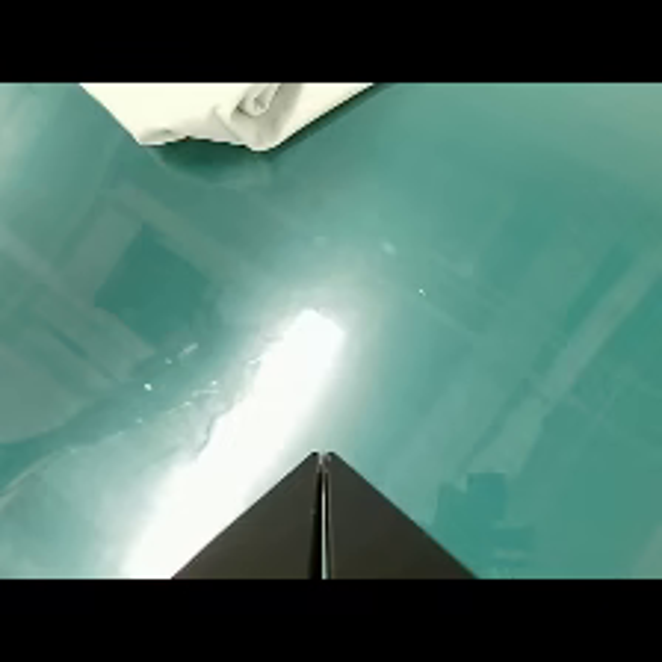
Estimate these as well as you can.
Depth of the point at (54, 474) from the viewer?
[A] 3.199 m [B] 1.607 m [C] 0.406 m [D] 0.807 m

[C]

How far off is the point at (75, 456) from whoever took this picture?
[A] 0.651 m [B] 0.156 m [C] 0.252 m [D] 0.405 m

[D]

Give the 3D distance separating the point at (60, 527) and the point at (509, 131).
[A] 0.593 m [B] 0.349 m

[B]

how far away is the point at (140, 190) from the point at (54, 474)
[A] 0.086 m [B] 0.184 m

[B]

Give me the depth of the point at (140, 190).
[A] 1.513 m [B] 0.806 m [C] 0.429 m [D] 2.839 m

[C]

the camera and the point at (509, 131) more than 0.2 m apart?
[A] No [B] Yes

[B]

